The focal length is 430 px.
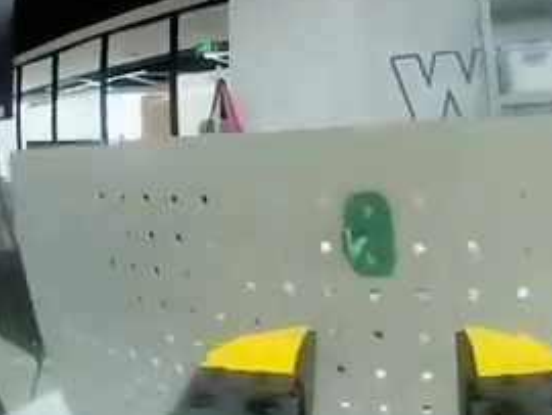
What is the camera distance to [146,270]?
0.30 meters

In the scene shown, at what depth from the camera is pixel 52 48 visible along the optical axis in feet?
16.02

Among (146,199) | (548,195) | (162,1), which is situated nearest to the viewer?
(548,195)

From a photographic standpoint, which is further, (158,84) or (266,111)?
(158,84)

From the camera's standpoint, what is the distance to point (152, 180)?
28.2cm

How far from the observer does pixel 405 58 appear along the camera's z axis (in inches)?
98.78

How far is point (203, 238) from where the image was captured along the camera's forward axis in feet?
0.88

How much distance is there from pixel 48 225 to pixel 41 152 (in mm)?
65

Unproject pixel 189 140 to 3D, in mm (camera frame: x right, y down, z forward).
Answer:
(-54, -39, 261)

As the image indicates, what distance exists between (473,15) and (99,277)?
2.64m

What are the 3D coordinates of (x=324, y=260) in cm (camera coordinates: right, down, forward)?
(2.5, 2.9, 23.3)

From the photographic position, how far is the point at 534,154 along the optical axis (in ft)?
0.57

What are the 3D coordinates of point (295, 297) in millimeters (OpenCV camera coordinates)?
(10, 52, 246)

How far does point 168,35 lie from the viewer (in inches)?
160.83

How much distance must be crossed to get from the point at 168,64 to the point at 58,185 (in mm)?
4131

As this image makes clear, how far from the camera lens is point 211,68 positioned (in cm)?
389.0

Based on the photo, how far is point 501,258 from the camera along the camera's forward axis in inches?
7.44

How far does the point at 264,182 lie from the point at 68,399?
15.10 inches

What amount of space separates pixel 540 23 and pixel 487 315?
8.404 feet

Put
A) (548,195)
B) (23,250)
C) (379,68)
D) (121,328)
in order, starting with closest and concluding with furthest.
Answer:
(548,195)
(121,328)
(23,250)
(379,68)

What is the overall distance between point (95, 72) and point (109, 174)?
5038 mm

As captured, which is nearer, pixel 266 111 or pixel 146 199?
pixel 146 199

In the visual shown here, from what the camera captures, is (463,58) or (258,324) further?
(463,58)
